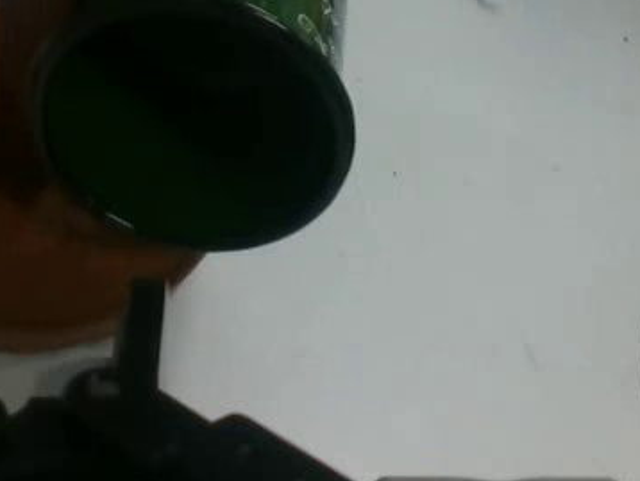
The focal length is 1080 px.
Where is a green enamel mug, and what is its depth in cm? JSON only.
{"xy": [197, 122], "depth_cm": 34.3}
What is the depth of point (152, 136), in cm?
33.7
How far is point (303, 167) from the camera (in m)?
0.308
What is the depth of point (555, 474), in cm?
36.6
